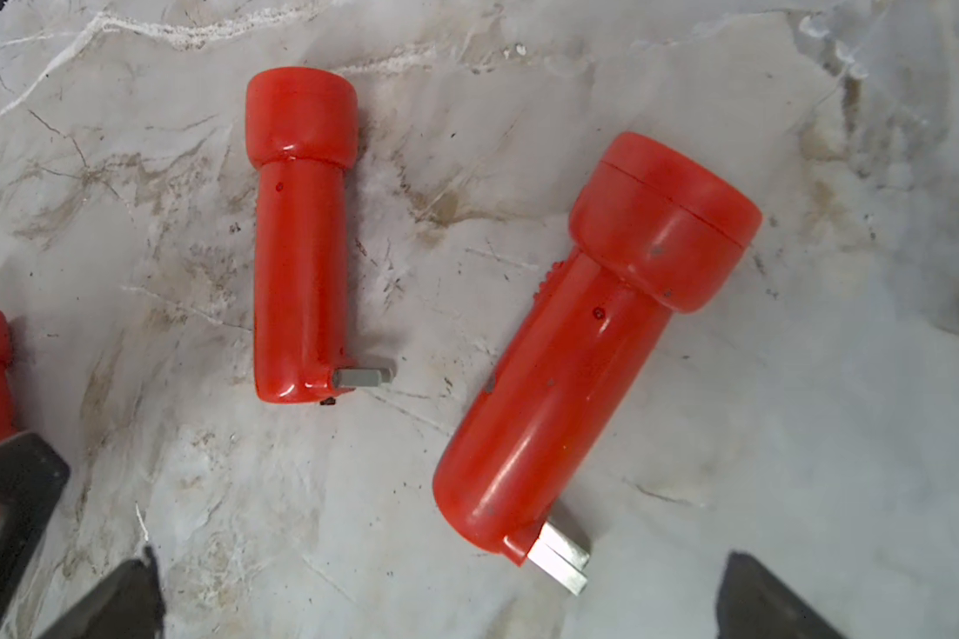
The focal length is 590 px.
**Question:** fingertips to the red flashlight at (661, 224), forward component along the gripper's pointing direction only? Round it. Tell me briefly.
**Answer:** Something like 7 centimeters.

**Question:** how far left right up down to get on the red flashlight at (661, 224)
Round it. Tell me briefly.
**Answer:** About 6 centimeters right and 3 centimeters up.

